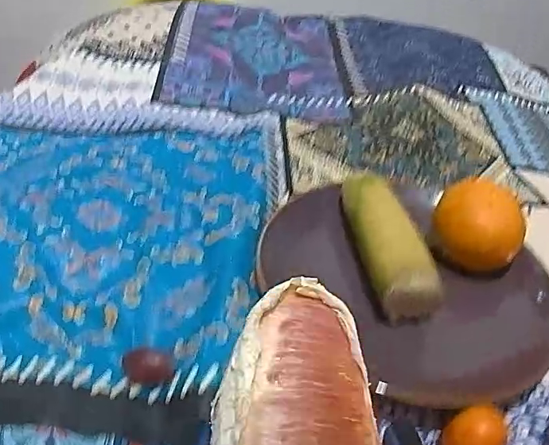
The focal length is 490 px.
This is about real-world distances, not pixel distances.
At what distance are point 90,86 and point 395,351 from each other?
14.72 inches

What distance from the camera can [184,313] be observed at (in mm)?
261

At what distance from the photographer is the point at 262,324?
4.82 inches

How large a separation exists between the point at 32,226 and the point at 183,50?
0.292 meters

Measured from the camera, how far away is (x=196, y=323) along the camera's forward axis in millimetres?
255

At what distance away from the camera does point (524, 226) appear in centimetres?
30.0

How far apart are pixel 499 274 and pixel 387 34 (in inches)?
16.86

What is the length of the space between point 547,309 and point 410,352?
10.2cm

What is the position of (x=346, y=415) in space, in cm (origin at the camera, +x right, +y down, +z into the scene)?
(1.6, 4.4, 10.5)

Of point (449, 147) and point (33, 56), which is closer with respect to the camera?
point (449, 147)

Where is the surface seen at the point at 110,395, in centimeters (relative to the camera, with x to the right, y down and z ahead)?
(-8.2, 8.2, 22.1)

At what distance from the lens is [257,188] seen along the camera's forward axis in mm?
345

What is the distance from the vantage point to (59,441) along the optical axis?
0.631ft

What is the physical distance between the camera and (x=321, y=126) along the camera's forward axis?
469mm

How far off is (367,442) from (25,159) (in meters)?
0.360

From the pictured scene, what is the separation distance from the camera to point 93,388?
0.221 meters

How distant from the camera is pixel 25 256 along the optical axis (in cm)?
26.1

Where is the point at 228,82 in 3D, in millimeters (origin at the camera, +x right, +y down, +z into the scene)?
(-47, -145, 487)

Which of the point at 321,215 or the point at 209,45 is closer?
the point at 321,215

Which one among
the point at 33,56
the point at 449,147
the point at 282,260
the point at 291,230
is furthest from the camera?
the point at 33,56

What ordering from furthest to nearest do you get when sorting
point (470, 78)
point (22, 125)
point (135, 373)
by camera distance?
point (470, 78), point (22, 125), point (135, 373)

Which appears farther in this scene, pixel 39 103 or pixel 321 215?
pixel 39 103

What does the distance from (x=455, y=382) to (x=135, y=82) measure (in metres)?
0.395
